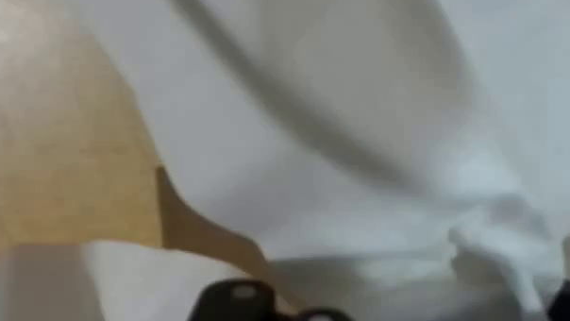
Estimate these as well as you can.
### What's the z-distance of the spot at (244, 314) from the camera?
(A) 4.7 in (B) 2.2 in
(A)

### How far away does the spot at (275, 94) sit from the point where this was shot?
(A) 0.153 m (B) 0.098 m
(A)

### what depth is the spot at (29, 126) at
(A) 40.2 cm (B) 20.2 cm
(B)

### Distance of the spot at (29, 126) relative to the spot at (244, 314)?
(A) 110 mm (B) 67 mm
(A)

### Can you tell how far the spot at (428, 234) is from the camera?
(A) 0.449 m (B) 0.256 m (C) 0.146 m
(C)

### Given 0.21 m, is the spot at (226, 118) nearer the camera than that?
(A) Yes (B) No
(A)

